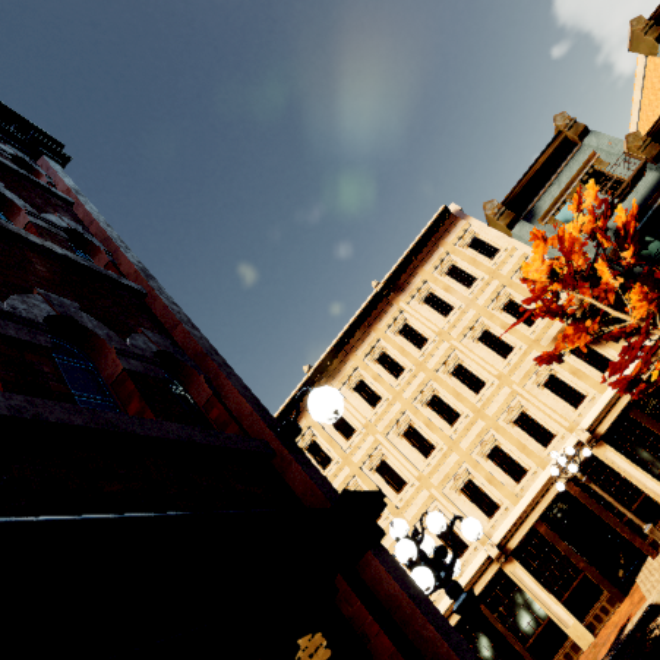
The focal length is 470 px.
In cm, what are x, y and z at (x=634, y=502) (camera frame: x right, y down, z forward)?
(985, 547, 1550)

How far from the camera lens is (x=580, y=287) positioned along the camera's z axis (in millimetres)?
16243

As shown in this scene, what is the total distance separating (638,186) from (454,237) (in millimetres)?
7365

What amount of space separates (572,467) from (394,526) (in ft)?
31.9

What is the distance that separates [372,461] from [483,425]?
187 inches

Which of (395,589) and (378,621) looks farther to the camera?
(395,589)

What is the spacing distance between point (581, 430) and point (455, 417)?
447 cm

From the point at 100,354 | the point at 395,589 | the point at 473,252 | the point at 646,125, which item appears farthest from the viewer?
the point at 646,125

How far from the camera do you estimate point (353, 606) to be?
3.08 meters

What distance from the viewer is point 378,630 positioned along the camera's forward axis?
9.75 feet

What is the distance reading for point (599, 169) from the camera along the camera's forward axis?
1861 centimetres

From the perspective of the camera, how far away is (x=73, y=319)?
11.5 feet

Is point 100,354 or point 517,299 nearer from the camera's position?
point 100,354

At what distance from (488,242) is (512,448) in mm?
8645

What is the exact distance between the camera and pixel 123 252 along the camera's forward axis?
5731 millimetres

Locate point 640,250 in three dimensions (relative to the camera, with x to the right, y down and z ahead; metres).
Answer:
(10.55, -2.73, 15.44)

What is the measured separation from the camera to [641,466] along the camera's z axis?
1570 centimetres

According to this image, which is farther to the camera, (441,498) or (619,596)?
(441,498)

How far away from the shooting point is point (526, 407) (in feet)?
58.4

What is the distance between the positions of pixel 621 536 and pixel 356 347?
38.9ft

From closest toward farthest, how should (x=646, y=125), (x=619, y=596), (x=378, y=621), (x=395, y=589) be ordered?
1. (x=378, y=621)
2. (x=395, y=589)
3. (x=619, y=596)
4. (x=646, y=125)

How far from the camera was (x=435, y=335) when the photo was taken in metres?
20.1

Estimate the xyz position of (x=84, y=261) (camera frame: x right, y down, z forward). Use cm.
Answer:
(-242, -70, 463)
